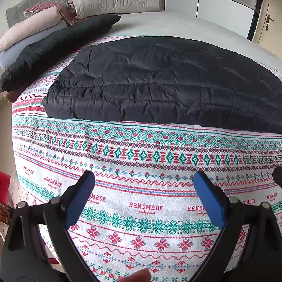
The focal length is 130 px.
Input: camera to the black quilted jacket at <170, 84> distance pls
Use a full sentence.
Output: Looking through the camera, the black quilted jacket at <170, 84> is about 6.0 inches away.
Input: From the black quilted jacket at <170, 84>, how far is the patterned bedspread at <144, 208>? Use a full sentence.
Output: Measured point to point, the black quilted jacket at <170, 84> and the patterned bedspread at <144, 208> are 6.1 inches apart.
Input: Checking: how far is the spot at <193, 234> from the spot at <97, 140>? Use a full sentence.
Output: The distance of the spot at <193, 234> from the spot at <97, 140> is about 7.2 inches.
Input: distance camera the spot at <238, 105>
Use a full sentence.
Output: From the lens, the spot at <238, 105> is about 5.5 inches away.
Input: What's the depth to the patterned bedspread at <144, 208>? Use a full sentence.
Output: From where the picture was taken, the patterned bedspread at <144, 208> is about 5.7 inches away.
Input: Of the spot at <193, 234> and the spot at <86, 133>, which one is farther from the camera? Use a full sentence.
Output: Of the spot at <86, 133> and the spot at <193, 234>, the more remote from the camera is the spot at <86, 133>.
